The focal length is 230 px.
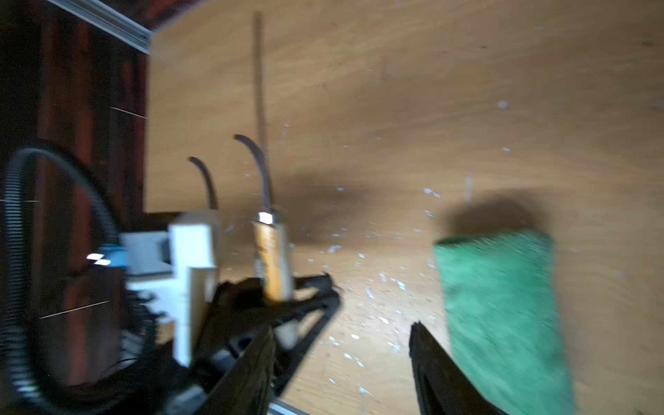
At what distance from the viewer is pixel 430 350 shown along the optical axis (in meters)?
0.073

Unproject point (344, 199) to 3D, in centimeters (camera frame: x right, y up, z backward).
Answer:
(1.3, 0.9, -32.9)

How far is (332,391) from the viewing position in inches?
12.92

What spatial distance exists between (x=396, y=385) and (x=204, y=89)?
1.945 feet

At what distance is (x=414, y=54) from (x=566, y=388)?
0.345 m

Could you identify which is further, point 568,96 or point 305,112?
point 305,112

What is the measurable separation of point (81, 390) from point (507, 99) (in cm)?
39.5

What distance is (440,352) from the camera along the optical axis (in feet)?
0.234

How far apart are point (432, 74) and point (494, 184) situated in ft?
0.462

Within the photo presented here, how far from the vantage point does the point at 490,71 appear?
0.253m

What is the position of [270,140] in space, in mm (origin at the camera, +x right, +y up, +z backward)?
(-110, 104, -397)

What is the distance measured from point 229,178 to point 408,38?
0.364m

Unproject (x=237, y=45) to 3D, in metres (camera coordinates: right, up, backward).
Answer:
(-0.188, 0.286, -0.445)

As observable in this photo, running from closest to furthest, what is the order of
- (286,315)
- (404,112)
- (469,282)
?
(286,315) < (469,282) < (404,112)

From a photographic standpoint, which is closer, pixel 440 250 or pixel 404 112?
pixel 440 250

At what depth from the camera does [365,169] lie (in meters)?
0.316

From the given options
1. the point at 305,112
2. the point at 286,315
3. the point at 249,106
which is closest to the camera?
the point at 286,315

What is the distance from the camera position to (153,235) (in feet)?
0.451

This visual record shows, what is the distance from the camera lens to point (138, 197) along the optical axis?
0.646 m

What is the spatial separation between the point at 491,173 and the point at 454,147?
4.7 centimetres

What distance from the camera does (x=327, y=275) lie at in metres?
0.187

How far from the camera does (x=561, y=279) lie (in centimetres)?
22.2

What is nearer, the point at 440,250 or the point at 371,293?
the point at 440,250
